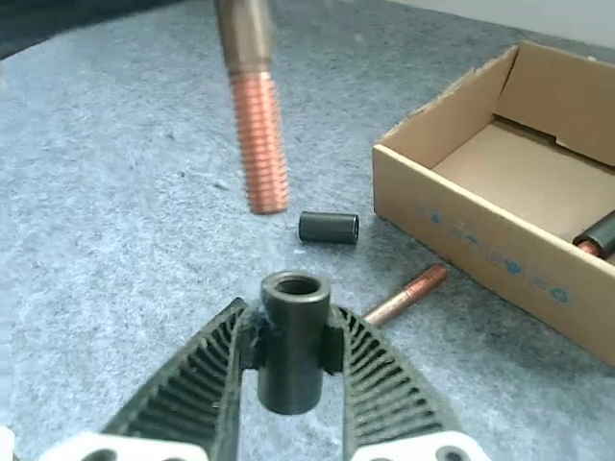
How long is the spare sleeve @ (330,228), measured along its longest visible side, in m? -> about 0.04 m
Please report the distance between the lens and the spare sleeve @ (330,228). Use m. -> about 0.25 m
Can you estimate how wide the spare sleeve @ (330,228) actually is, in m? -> about 0.02 m
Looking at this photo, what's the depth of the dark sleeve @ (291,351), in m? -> about 0.11 m
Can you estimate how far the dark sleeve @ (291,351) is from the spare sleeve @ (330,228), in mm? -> about 146 mm
